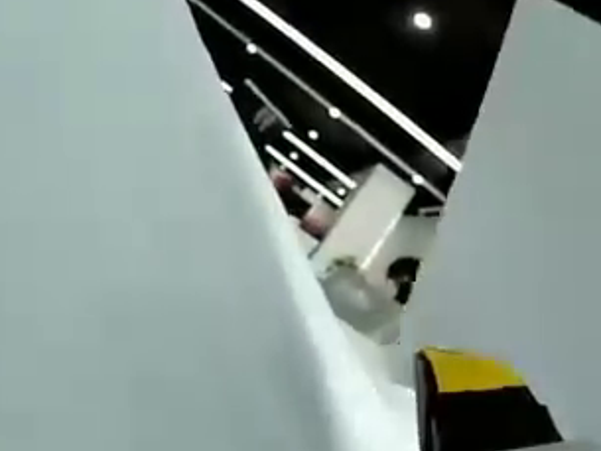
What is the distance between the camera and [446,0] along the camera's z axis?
8.450ft

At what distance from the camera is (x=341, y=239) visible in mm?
6073

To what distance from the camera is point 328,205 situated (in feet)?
21.137

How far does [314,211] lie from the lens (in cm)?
638.6

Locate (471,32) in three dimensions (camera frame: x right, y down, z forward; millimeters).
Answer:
(1276, -1435, 2692)

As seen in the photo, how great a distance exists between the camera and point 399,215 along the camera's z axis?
245.00 inches

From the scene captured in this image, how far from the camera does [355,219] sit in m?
6.113

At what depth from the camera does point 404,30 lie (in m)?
3.186

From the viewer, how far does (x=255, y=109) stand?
3084mm

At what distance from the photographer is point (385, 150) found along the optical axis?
576.6 centimetres
